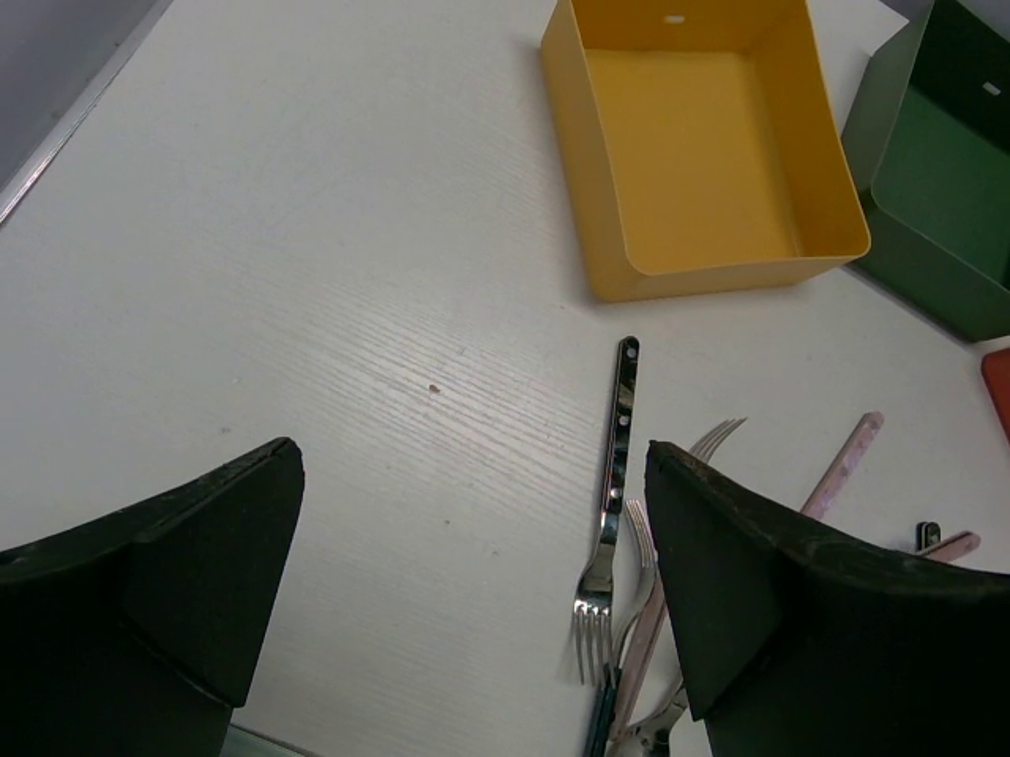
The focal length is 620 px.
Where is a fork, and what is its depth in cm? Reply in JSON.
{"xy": [594, 592], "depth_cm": 37.2}
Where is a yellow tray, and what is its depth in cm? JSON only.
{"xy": [710, 182], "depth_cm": 45.4}
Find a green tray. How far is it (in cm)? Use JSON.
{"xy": [927, 130], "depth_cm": 52.1}
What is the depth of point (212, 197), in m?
0.36
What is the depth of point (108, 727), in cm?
7.8
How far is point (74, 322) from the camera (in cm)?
33.5
